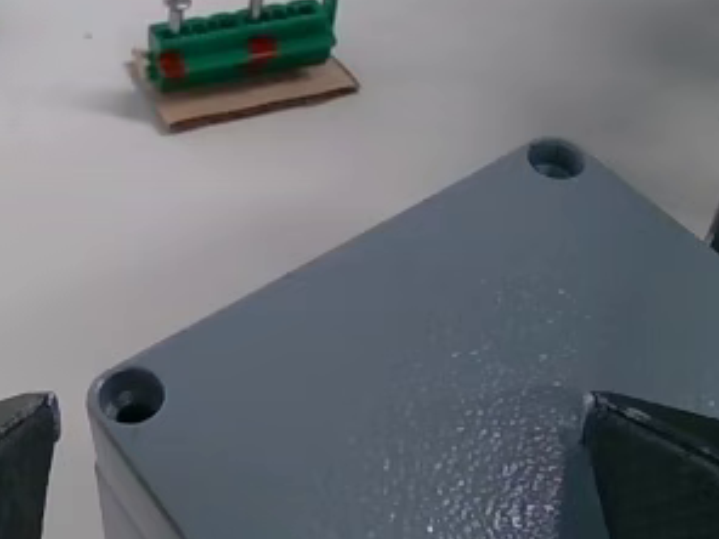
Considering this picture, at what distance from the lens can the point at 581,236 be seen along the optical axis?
5.16 inches

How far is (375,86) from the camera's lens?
0.248 m

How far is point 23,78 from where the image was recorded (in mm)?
228

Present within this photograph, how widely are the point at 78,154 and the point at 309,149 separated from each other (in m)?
0.053

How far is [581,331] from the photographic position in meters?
0.121

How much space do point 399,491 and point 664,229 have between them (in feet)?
0.183

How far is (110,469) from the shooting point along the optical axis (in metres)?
0.108

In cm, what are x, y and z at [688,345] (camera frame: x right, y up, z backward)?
(3.9, -0.9, -12.1)

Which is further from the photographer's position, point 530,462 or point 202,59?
point 202,59

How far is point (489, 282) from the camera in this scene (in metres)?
0.124

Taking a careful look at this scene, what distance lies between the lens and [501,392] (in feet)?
0.371

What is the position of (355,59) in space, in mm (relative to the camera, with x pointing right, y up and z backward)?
(-2, 54, -254)

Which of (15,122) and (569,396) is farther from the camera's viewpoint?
(15,122)

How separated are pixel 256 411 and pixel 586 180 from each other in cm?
6.0

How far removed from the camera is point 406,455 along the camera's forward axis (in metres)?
0.105

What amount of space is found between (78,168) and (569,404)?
13.5 centimetres

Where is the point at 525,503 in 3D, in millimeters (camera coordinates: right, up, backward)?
(18, -25, -104)

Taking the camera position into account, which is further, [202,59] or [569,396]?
[202,59]

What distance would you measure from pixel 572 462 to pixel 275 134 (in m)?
0.139

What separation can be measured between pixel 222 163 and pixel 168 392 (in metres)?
0.120

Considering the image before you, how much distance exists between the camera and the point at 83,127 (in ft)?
0.720
